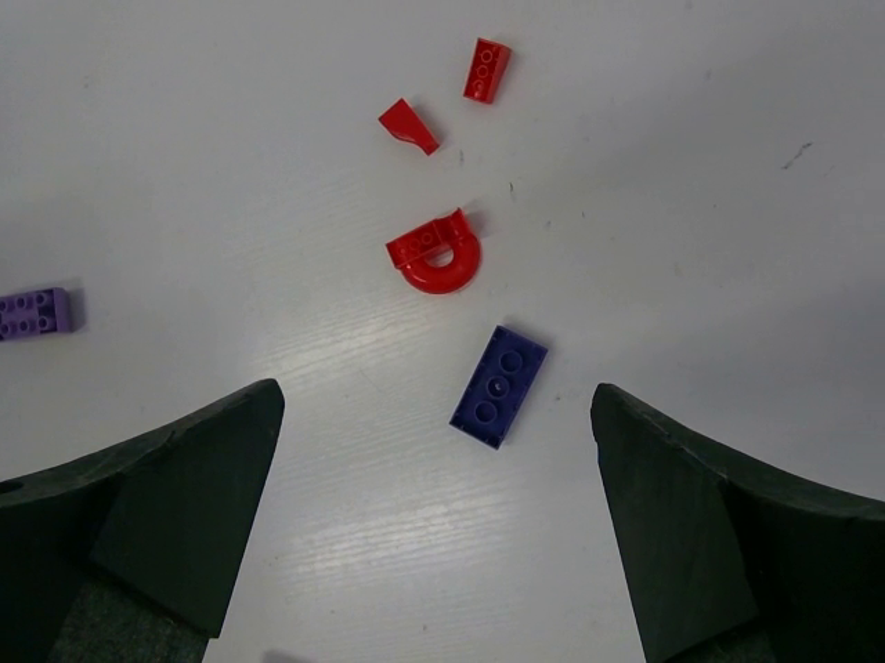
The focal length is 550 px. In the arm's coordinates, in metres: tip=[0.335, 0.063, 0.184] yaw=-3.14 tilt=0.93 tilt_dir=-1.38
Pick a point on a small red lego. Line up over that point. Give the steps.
Small red lego: pixel (492, 55)
Where the gripper would land: (518, 369)
Offset right in the image ≈ -0.012 m
Offset up in the image ≈ 0.177 m
Image right, in the arm's axes = (cos(yaw), sin(yaw)) = (cos(-3.14), sin(-3.14)) = (-1.000, -0.002)
Image up, in the arm's axes = (-sin(yaw), cos(yaw)) = (0.002, -1.000)
Move = offset right * image right + offset up * image up = -0.012 * (-1.000, -0.002) + 0.177 * (0.002, -1.000) = (0.012, -0.177) m
Goal = tip + move = (0.335, 0.063) + (0.012, -0.177) = (0.347, -0.114) m
Distance to move = sqrt(0.012^2 + (-0.177)^2) = 0.177 m
Lined up already (within 0.02 m)? 0.177 >= 0.02, so no
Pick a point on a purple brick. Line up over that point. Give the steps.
Purple brick: pixel (38, 311)
Where the gripper would land: (518, 369)
Offset right in the image ≈ -0.323 m
Offset up in the image ≈ 0.036 m
Image right, in the arm's axes = (cos(yaw), sin(yaw)) = (cos(-3.14), sin(-3.14)) = (-1.000, -0.002)
Image up, in the arm's axes = (-sin(yaw), cos(yaw)) = (0.002, -1.000)
Move = offset right * image right + offset up * image up = -0.323 * (-1.000, -0.002) + 0.036 * (0.002, -1.000) = (0.323, -0.035) m
Goal = tip + move = (0.335, 0.063) + (0.323, -0.035) = (0.658, 0.028) m
Distance to move = sqrt(0.323^2 + (-0.035)^2) = 0.325 m
Lined up already (within 0.02 m)? 0.325 >= 0.02, so no
